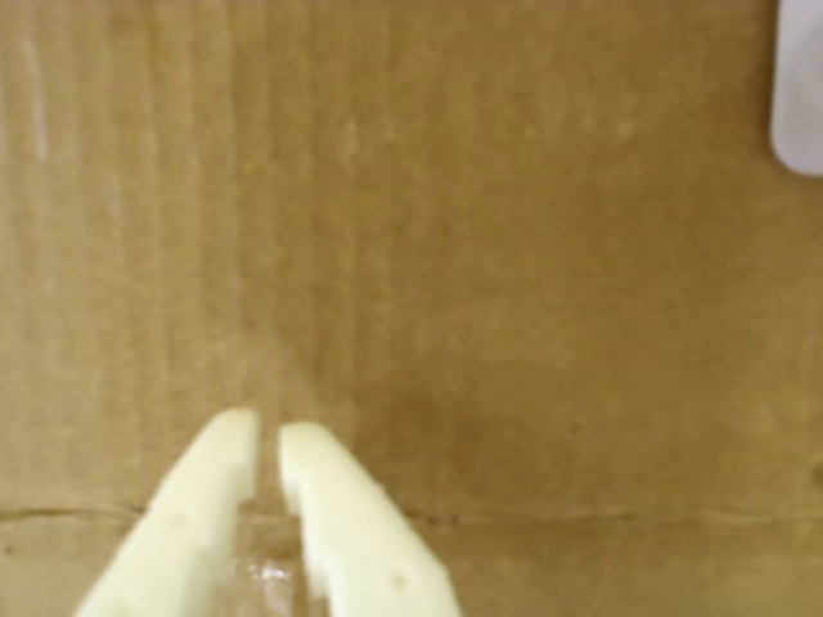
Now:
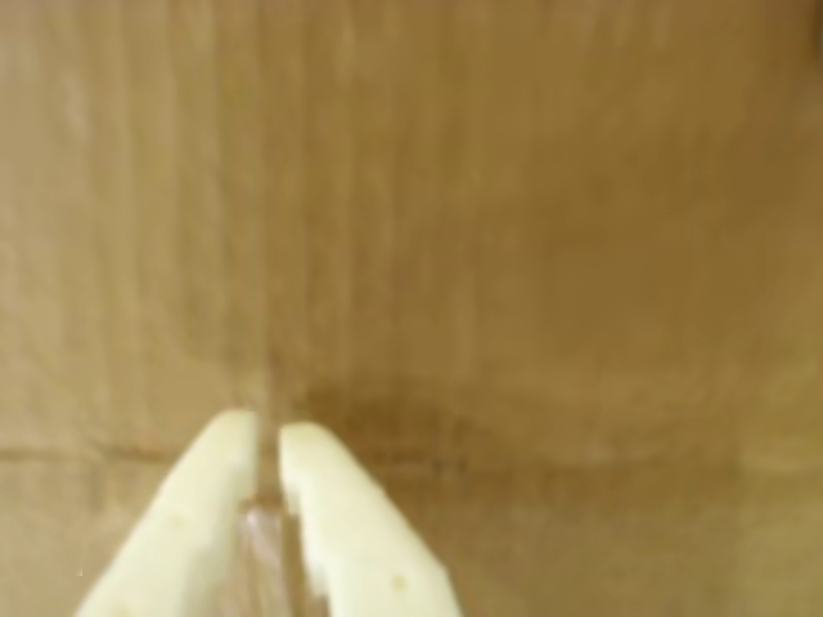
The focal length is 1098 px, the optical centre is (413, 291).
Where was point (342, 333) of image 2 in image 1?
[343, 401]
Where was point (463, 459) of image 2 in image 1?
[454, 515]
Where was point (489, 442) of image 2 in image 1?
[476, 499]
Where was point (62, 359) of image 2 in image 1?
[101, 426]
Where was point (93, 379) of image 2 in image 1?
[127, 444]
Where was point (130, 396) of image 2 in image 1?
[159, 458]
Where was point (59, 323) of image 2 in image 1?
[99, 394]
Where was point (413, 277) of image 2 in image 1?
[403, 350]
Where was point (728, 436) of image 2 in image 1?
[692, 492]
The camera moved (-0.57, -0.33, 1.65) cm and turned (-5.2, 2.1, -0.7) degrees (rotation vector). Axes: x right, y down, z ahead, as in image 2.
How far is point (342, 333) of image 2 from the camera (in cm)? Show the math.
Same point in image 1: (343, 401)
Lens distortion: small
Corrected for the turn = (343, 401) rotated by (5.2, -2.1, 0.7) degrees = (302, 300)
Disparity in x = 302 - 342 = -40 px
Pixels from centre = 302 - 413 = -111 px
Depth = (focal length * move right - pixels from centre * move ahead) / disparity = (1098 * (-0.57) - (-111) * 1.65) / (-40) = (-625.86 - (-183.15)) / (-40) = -442.71 / (-40) = 11.1 cm
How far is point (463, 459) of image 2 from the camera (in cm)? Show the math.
Same point in image 1: (454, 515)
Lens distortion: small
Corrected for the turn = (454, 515) rotated by (5.2, -2.1, 0.7) degrees = (411, 413)
Disparity in x = 411 - 463 = -52 px
Pixels from centre = 411 - 413 = -2 px
Depth = (focal length * move right - pixels from centre * move ahead) / disparity = (1098 * (-0.57) - (-2) * 1.65) / (-52) = (-625.86 - (-3.3)) / (-52) = -622.56 / (-52) = 12.0 cm
